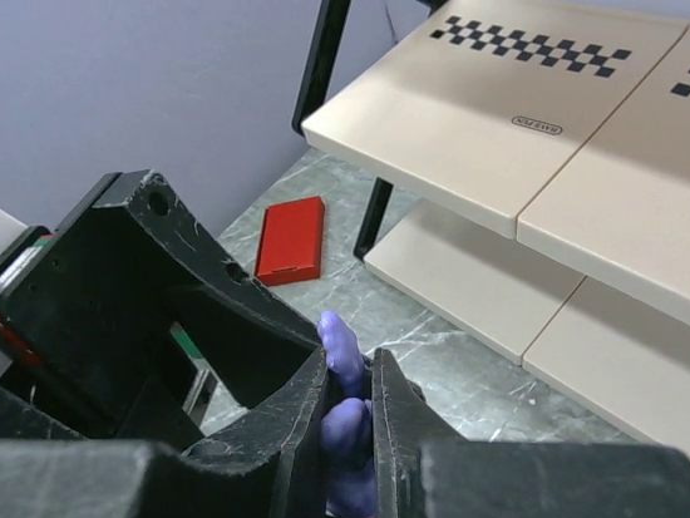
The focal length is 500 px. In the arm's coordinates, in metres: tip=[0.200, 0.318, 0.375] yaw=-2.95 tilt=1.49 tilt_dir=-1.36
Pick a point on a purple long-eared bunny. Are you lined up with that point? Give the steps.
Purple long-eared bunny: pixel (349, 423)
Where the gripper would land if lowered vertically: (352, 359)
Gap right in the picture ≈ 0.007 m
Gap up in the picture ≈ -0.029 m
Picture right, in the arm's axes = (cos(yaw), sin(yaw)) = (cos(-2.95), sin(-2.95)) = (-0.982, -0.190)
Picture up, in the arm's axes = (-sin(yaw), cos(yaw)) = (0.190, -0.982)
Move = gap right × picture right + gap up × picture up = 0.007 × (-0.982, -0.190) + (-0.029) × (0.190, -0.982) = (-0.012, 0.027) m
Target = tip + move = (0.200, 0.318) + (-0.012, 0.027) = (0.188, 0.345) m
Length of the move = √((-0.012)² + 0.027²) = 0.030 m
Lined up (within 0.02 m)? 0.030 ≥ 0.02, so no
